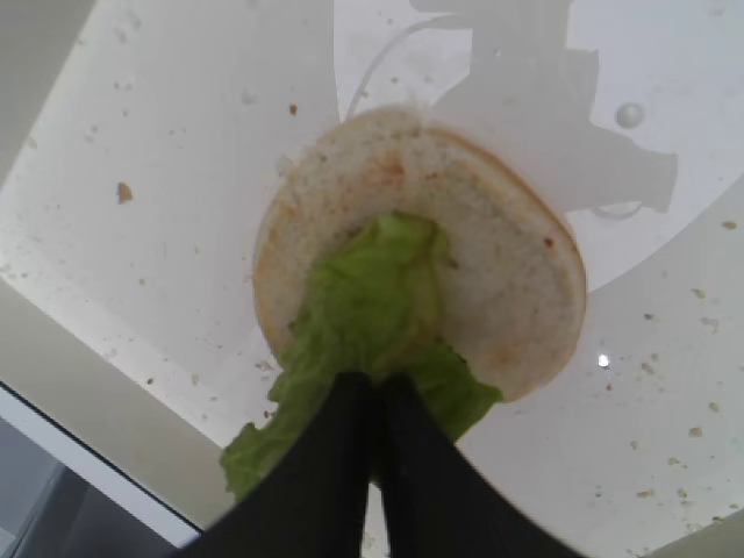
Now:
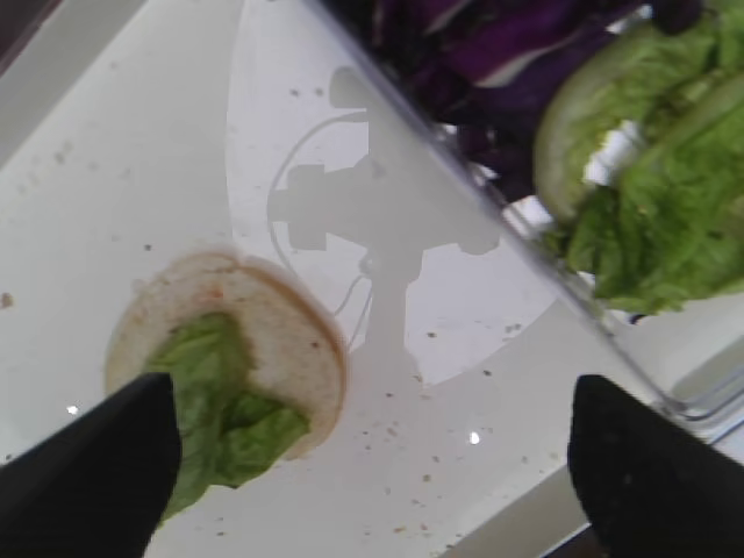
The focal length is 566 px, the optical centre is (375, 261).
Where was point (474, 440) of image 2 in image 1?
out of view
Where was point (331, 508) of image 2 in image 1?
[549, 462]
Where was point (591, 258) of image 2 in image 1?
out of view
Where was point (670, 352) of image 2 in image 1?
out of view
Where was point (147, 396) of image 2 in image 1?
on the gripper
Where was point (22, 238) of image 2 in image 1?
[132, 106]
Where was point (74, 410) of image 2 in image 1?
[219, 331]
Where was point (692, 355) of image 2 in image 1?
out of view
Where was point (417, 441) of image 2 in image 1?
[688, 381]
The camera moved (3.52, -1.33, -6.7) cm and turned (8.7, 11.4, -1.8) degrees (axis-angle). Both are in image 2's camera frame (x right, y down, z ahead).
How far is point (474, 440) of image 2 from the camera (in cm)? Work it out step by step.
In image 1: out of view, so can't triangulate
Depth ≈ 23.1 cm
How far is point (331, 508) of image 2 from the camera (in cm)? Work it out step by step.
In image 1: (549, 462)
Lens distortion: small
Corrected for the turn = (549, 462) rotated by (-8.7, -11.4, 1.8) degrees = (431, 559)
Disparity in x = 431 - 331 = 100 px
Pixels from centre = 431 - 375 = 56 px
Depth = (focal length * move right - pixels from centre * move ahead) / disparity = (566 * 3.52 - 56 * (-6.7)) / 100 = (1992.32 - (-375.2)) / 100 = 2367.52 / 100 = 23.7 cm
